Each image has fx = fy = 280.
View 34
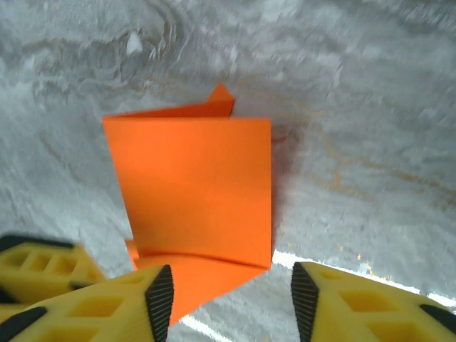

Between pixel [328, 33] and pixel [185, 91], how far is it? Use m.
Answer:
0.10
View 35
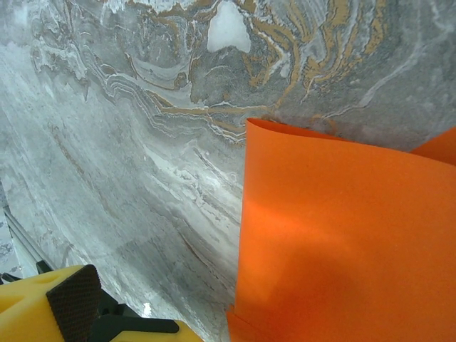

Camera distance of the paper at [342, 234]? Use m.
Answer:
0.09
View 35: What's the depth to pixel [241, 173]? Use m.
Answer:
0.12
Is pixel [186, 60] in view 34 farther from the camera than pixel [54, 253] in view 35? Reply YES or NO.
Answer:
NO
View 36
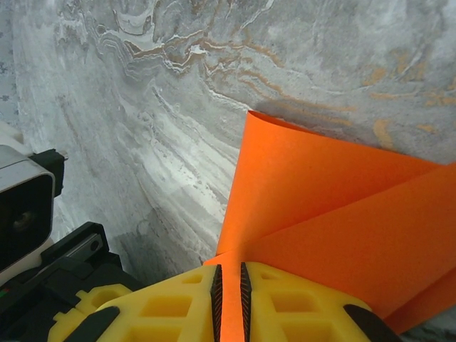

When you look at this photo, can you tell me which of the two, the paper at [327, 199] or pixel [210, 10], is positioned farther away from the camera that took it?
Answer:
pixel [210, 10]
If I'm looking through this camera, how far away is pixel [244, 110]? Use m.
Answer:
0.10
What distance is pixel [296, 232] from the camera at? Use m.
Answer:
0.08
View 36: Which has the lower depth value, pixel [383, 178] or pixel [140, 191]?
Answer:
pixel [383, 178]
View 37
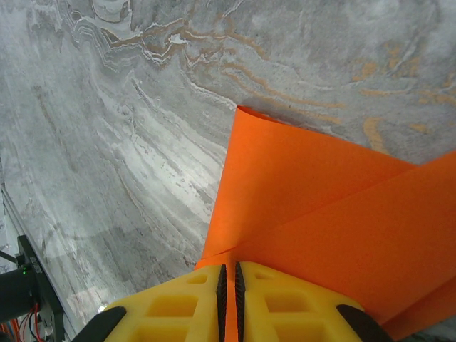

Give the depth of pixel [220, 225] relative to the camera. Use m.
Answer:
0.10
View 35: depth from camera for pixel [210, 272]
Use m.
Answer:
0.15
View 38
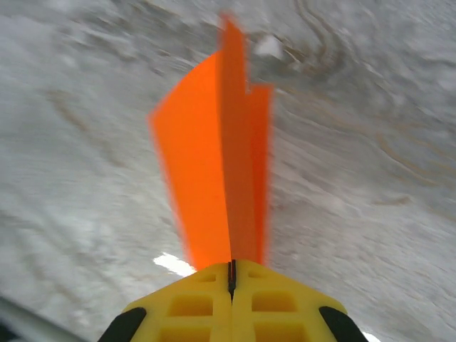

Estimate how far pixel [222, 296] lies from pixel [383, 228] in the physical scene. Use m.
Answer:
0.17
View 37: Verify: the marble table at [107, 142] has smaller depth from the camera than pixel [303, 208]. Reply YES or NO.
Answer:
NO
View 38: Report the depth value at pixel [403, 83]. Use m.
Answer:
0.20
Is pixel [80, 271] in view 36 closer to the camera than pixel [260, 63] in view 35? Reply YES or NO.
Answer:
NO
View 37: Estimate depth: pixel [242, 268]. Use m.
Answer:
0.08
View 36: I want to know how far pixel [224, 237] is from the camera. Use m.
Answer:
0.11
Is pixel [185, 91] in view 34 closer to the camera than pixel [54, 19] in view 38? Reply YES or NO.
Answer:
YES
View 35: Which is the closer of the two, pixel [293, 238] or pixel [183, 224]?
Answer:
pixel [293, 238]
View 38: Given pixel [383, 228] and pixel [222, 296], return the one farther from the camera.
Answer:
pixel [383, 228]
